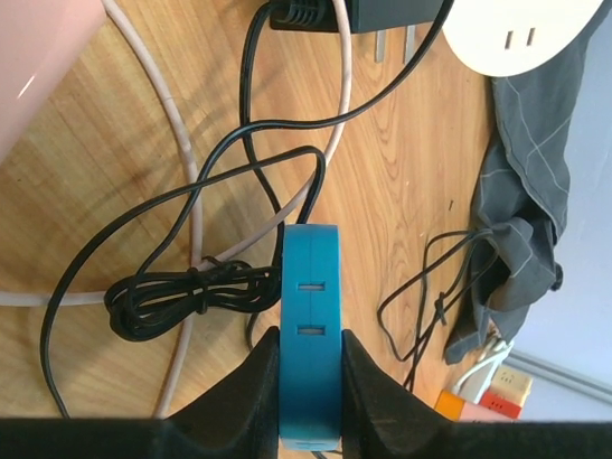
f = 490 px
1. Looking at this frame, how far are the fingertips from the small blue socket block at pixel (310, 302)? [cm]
Roughly 2.3 cm.
